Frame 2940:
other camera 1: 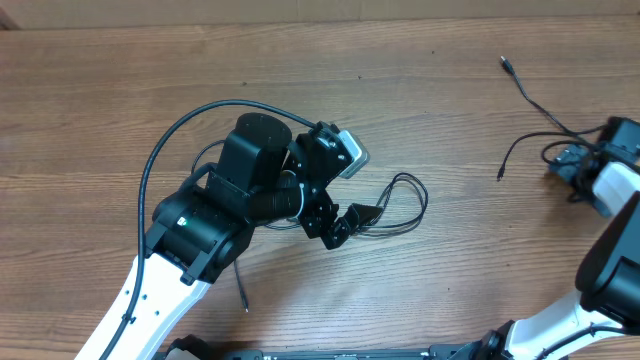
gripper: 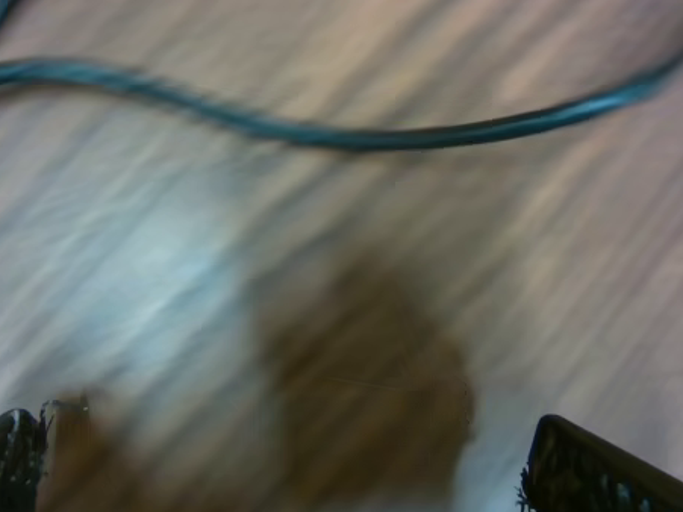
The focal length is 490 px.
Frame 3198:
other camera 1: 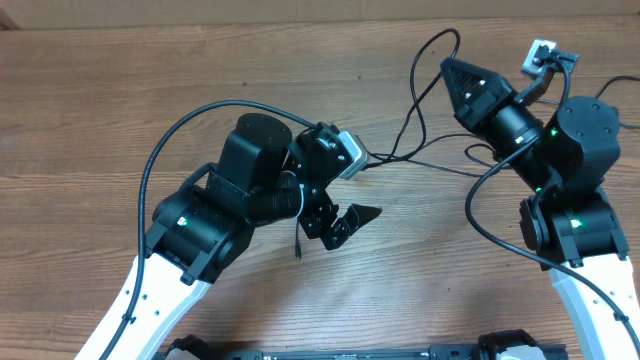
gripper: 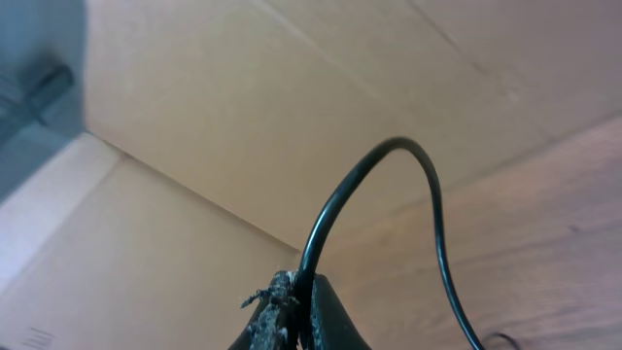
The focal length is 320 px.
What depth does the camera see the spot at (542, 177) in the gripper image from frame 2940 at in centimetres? 12.5 centimetres
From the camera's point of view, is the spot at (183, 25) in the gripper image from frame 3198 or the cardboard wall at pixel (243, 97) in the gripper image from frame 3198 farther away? the cardboard wall at pixel (243, 97) in the gripper image from frame 3198
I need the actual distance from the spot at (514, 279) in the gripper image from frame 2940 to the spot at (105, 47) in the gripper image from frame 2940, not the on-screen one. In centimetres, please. 11.3 centimetres
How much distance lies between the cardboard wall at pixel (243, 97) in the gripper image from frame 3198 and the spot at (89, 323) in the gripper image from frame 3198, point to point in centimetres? 71.1 centimetres
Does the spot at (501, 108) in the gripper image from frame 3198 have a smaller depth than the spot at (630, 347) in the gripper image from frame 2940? no
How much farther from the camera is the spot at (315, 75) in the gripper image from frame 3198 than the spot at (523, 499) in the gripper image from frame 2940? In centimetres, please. 42.1 centimetres
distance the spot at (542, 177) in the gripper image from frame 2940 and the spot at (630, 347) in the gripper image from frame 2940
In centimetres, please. 4.6 centimetres
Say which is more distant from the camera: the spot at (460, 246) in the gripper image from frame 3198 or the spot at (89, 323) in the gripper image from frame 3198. the spot at (89, 323) in the gripper image from frame 3198
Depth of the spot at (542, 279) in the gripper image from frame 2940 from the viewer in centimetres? 12.3 centimetres
